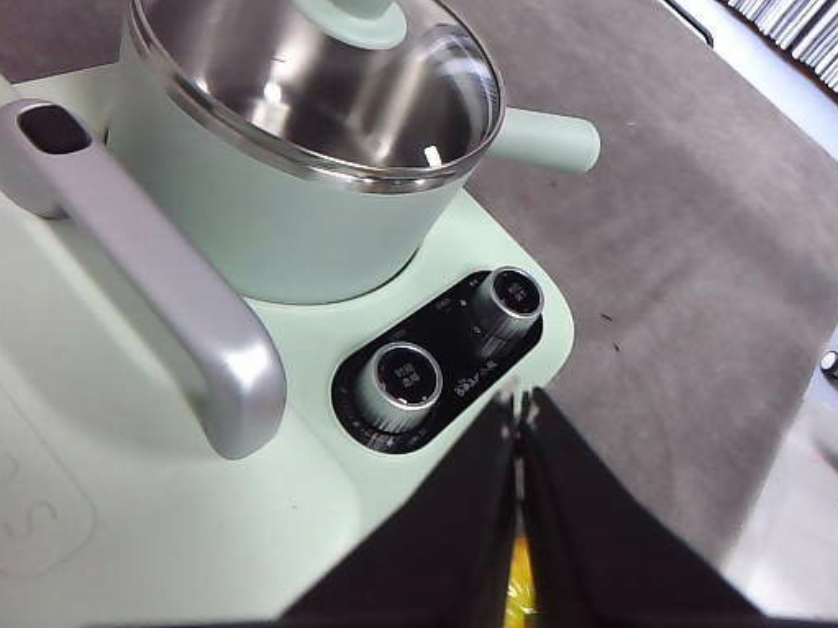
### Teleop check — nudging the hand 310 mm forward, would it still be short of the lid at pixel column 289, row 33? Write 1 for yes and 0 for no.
0

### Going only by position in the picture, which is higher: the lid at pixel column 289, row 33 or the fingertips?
the lid at pixel column 289, row 33

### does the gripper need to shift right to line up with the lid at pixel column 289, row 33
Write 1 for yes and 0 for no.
0

